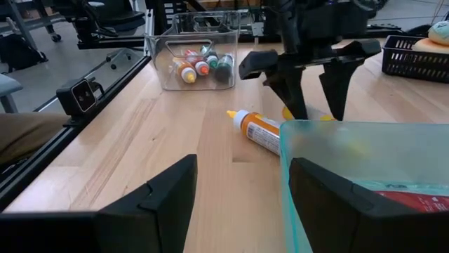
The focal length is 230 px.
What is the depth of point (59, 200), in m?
0.239
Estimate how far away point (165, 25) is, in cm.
70.6
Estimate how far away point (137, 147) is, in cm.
30.7
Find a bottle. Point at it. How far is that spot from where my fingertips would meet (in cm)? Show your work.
Where the fingertips would meet: at (245, 163), depth ≈ 10.9 cm
Bottle: at (257, 127), depth ≈ 29.0 cm
Ahead = object depth − fingertip depth = 29.0 − 10.9 = 18.1 cm
Right of the fingertips ≈ 3.3 cm
Down from the fingertips ≈ -1.5 cm
Straight-line distance = √(ahead² + right² + down²) = √(18.1² + 3.3² + (-1.5)²) = 18.5 cm
